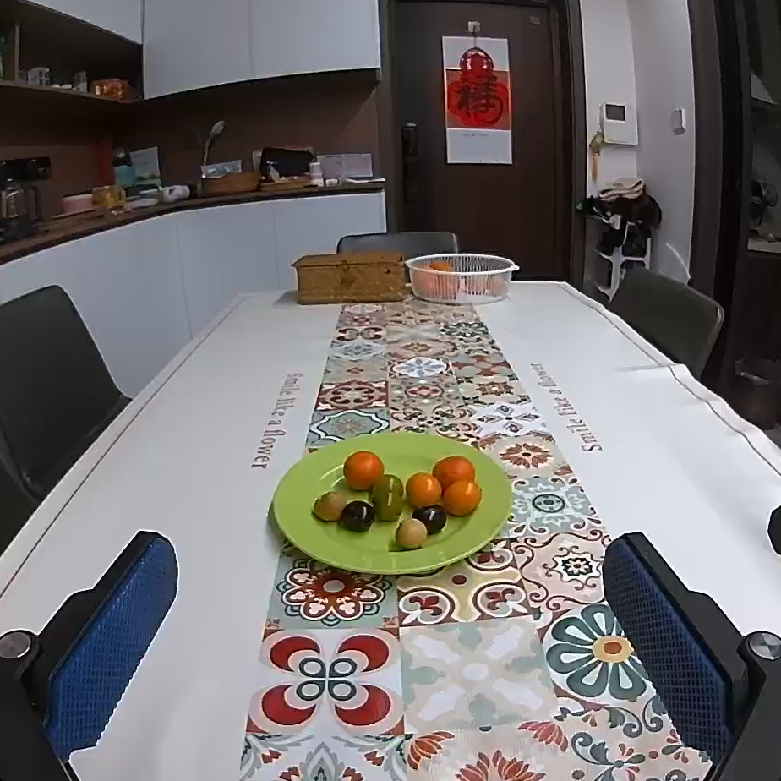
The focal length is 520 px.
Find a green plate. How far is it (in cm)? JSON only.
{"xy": [312, 483], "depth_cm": 49.8}
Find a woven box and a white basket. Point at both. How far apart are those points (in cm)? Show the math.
Woven box: pixel (350, 277), depth ~ 116.7 cm
White basket: pixel (461, 277), depth ~ 110.7 cm
Difference across the image ~ 24.7 cm
Depth difference = 116.7 - 110.7 = 6.0 cm
Straight-line distance = sqrt(difference across the image**2 + depth difference**2) = sqrt(24.7**2 + 6.0**2) = 25.4 cm
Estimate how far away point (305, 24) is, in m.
1.677
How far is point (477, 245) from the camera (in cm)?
252.6
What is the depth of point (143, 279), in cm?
167.9
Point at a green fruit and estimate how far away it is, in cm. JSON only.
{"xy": [390, 497], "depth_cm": 45.4}
